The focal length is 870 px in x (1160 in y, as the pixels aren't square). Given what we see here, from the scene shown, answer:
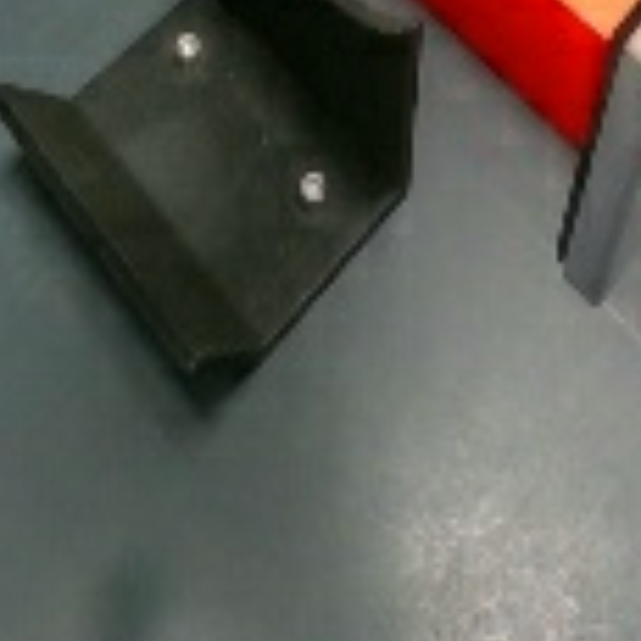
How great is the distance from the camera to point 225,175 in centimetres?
33.7

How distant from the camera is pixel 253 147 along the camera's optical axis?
34.2cm

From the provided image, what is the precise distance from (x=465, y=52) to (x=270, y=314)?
0.126m

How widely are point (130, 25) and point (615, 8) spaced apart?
0.203 meters

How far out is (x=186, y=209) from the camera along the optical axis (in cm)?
33.3

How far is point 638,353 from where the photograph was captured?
12.35 inches

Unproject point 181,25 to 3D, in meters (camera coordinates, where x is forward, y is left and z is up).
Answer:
(0.366, 0.059, 0.095)

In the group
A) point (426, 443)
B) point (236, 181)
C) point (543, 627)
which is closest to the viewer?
point (543, 627)

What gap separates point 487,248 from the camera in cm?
33.1

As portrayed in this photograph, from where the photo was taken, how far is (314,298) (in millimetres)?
322

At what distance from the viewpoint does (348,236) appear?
0.326 metres

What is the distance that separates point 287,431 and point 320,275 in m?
0.045

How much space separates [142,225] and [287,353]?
0.063m

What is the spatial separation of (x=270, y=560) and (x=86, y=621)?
0.059 metres

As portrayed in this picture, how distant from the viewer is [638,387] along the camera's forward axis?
0.309m

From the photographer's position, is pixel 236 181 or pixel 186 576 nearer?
pixel 186 576

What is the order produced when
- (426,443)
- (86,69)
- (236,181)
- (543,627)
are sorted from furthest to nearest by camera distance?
(86,69), (236,181), (426,443), (543,627)

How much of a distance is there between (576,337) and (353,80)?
108 mm

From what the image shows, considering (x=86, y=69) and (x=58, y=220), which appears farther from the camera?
(x=86, y=69)

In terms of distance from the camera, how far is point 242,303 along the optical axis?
318 mm

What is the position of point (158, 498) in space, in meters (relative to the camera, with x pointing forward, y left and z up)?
(0.300, 0.054, -0.044)

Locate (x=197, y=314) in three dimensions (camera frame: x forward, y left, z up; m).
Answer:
(0.298, 0.041, 0.002)

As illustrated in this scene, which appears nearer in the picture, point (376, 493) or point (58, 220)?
point (376, 493)
